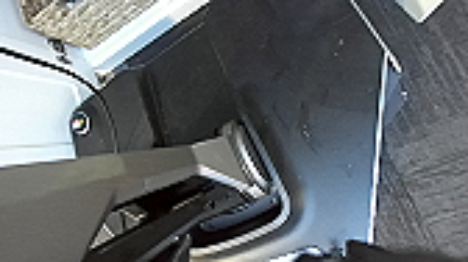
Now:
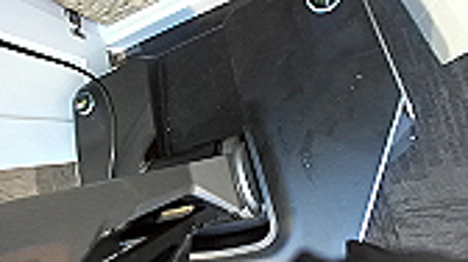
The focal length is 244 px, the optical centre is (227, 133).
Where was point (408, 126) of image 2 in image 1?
[396, 81]
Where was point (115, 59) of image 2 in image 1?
[104, 80]
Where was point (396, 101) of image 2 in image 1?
[381, 58]
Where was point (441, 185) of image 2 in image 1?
[443, 141]
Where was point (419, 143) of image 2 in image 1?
[413, 103]
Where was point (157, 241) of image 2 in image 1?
[170, 216]
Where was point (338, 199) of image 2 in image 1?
[344, 163]
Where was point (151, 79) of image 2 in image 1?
[142, 87]
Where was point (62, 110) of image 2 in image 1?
[60, 133]
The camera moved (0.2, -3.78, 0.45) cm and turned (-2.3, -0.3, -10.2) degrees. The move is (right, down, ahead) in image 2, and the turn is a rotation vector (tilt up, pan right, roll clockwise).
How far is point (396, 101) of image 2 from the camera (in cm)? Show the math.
In image 1: (381, 58)
Lens distortion: small
Corrected for the turn = (381, 58) rotated by (2.3, 0.3, 10.2) degrees = (396, 76)
Disparity in y = 76 - 101 = -25 px
Pixels from centre = 76 - 133 = -57 px
Depth = (focal length * move down - pixels from centre * move ahead) / disparity = (244 * (-3.78) - (-57) * 0.45) / (-25) = (-922.32 - (-25.65)) / (-25) = -896.67 / (-25) = 35.9 cm
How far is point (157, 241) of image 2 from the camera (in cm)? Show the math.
In image 1: (170, 216)
Lens distortion: small
Corrected for the turn = (170, 216) rotated by (2.3, 0.3, 10.2) degrees = (159, 194)
Disparity in y = 194 - 241 = -47 px
Pixels from centre = 194 - 133 = 61 px
Depth = (focal length * move down - pixels from centre * move ahead) / disparity = (244 * (-3.78) - 61 * 0.45) / (-47) = (-922.32 - 27.45) / (-47) = -949.77 / (-47) = 20.2 cm
